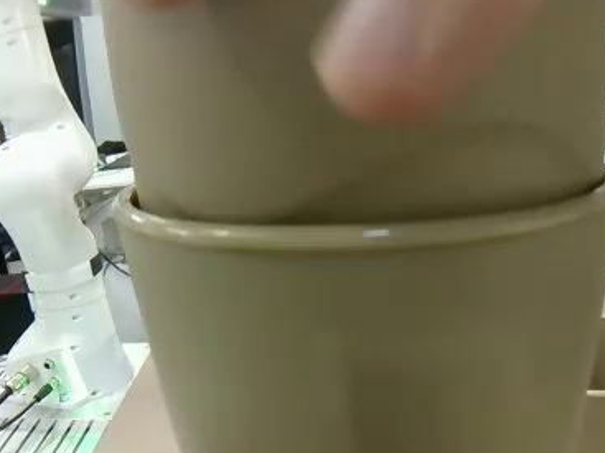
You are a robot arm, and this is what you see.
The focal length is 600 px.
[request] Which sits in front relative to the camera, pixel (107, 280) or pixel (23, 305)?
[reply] Pixel (23, 305)
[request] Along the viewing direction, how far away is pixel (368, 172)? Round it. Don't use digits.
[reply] Six centimetres
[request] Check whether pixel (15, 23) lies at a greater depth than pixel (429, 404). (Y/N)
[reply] Y
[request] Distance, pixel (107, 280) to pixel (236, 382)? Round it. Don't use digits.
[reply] Two hundred sixty-six centimetres
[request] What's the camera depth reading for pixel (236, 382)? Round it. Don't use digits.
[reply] Seven centimetres
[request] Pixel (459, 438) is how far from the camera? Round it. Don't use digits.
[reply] Seven centimetres
